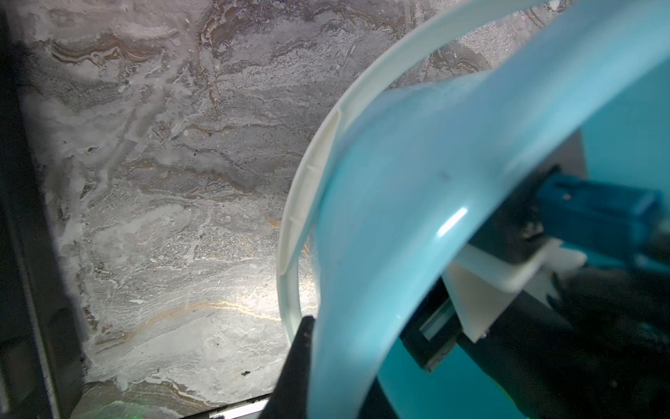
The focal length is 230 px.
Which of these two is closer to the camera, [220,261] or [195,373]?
[195,373]

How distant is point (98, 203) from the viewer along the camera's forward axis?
19.5cm

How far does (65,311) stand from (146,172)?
12.2 centimetres

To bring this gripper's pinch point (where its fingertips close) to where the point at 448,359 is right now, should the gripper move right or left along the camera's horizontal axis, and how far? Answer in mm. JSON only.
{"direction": "right", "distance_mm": 41}

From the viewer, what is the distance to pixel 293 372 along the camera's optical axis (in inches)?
2.53

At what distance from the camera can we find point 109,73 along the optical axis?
0.190 meters

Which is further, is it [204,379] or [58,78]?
[58,78]

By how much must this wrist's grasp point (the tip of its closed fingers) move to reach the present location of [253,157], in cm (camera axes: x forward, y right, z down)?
(12.5, -7.4, -8.9)

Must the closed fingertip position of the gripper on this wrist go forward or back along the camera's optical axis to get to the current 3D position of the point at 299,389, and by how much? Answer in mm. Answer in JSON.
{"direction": "back", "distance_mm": 36}

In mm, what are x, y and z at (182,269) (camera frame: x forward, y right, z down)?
(212, -135, 57)

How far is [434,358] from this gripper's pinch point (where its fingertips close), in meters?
0.080

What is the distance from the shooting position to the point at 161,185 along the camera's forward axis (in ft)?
0.673

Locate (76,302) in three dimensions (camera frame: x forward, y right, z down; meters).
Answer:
(0.195, -0.213, 0.078)

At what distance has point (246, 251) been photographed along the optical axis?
0.223 metres

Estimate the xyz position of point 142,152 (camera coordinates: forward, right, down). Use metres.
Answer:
(0.200, -0.162, -0.040)

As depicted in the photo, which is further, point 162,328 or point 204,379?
point 162,328

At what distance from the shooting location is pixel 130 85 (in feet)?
0.637

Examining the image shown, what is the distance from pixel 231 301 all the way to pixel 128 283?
0.086 metres

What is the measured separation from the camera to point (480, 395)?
6.6cm

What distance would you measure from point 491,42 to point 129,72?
14.87 inches

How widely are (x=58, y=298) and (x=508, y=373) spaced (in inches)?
12.38

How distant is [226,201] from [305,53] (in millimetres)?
152

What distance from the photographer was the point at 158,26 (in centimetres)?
19.5

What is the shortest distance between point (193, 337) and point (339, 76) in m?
0.271

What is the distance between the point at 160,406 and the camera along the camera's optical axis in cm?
21.4
